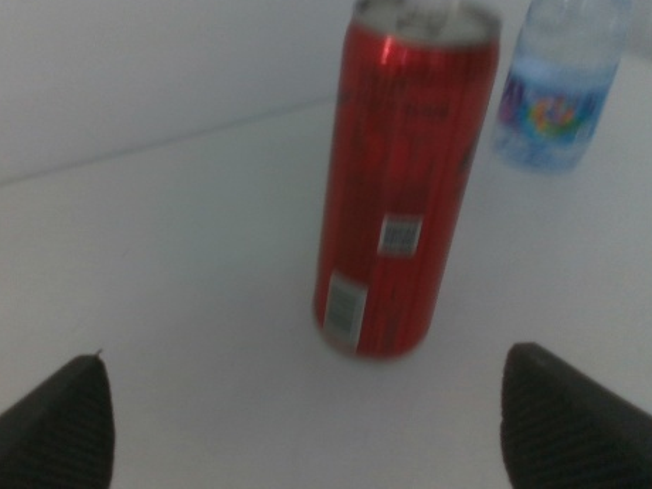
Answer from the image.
### need to line up on the can, how much each way
1: 4.2 cm to the left, then 0.2 cm up 2: 4.2 cm to the right, then 0.2 cm up
2: 4.2 cm to the right, then 0.2 cm up

### How far ahead, along the approach direction, is the can from the gripper fingers?
1: 8.2 cm 2: 13.1 cm
2: 13.1 cm

